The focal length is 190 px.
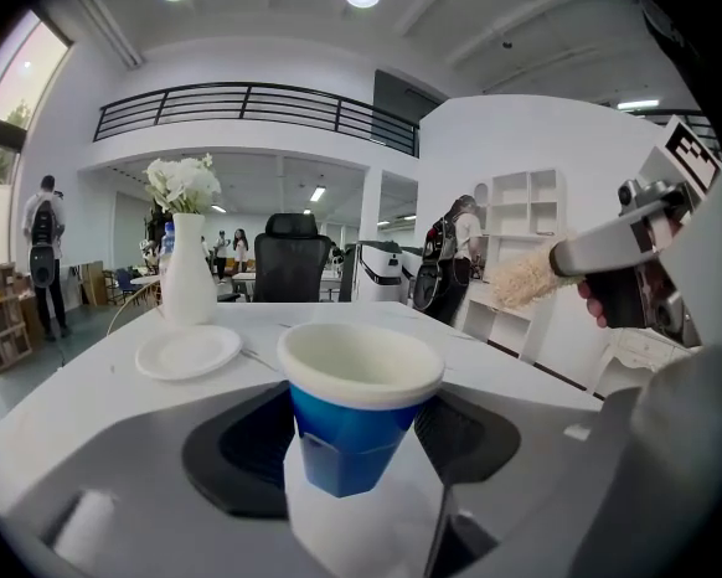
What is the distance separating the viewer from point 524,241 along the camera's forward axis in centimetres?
158.1

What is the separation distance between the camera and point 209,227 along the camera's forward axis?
4.596 m

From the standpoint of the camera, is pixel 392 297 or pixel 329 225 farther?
pixel 329 225

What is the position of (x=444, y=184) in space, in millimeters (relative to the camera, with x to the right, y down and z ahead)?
(1275, -1586, 2513)

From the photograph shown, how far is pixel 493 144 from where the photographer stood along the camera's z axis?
1738 mm

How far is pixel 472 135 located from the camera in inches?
77.80

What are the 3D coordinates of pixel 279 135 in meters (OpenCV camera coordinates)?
(-1.132, -2.199, 2.099)

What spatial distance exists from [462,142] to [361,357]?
331.8cm

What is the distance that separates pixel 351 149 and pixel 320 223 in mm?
3169

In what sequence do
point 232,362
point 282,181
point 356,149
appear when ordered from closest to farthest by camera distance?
point 232,362
point 356,149
point 282,181

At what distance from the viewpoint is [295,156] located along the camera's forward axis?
7.826 ft

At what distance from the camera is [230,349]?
219 mm

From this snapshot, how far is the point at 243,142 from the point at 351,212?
11.027ft

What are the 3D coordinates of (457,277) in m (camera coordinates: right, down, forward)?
(0.884, -0.110, 1.627)

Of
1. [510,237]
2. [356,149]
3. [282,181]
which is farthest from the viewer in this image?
[282,181]

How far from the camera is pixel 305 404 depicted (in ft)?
0.204

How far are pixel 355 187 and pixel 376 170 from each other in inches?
55.44

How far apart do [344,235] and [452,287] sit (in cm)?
452.9

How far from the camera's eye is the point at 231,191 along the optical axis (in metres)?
3.910

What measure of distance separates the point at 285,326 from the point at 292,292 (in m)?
0.833

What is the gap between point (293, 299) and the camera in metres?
1.118

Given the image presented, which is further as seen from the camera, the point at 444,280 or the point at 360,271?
the point at 360,271

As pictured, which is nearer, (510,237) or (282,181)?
(510,237)
